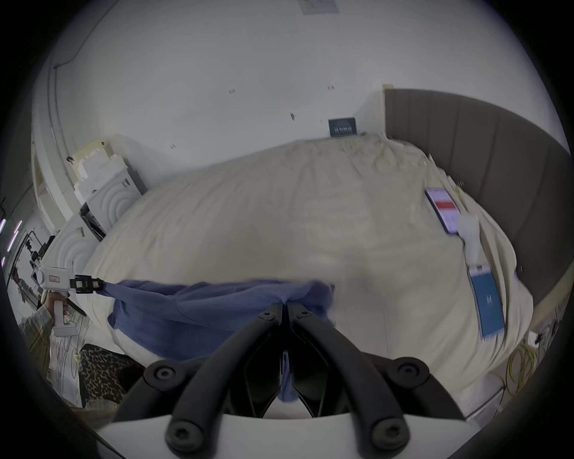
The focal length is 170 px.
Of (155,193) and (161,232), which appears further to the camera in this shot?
(155,193)

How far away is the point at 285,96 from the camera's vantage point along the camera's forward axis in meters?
0.839

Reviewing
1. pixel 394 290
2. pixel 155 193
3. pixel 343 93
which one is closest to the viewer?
pixel 394 290

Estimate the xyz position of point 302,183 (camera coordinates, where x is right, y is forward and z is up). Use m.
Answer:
(0.051, 0.548, 0.155)

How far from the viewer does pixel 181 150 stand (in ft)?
3.631

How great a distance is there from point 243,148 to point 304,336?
1251mm

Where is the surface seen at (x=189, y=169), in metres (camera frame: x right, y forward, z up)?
(-0.833, 1.230, 0.510)

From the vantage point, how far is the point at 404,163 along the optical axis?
491 mm

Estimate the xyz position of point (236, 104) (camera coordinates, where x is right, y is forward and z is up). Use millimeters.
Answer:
(-330, 885, 820)

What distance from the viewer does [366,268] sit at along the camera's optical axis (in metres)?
0.284

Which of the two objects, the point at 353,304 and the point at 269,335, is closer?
the point at 269,335

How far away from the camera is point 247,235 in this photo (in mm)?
422

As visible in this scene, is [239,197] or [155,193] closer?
[239,197]

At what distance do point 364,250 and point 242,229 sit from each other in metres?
0.307

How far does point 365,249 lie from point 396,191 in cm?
22.4

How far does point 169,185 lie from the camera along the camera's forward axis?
1.065 metres

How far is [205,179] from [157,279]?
648 mm

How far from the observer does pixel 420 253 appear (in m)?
0.265

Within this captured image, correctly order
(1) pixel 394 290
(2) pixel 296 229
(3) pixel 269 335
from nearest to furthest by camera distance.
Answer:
(3) pixel 269 335 → (1) pixel 394 290 → (2) pixel 296 229

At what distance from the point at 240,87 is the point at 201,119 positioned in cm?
36.8

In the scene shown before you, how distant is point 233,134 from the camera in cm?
102.6

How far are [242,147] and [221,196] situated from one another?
0.660 m

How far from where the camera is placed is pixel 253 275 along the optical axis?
1.088 ft
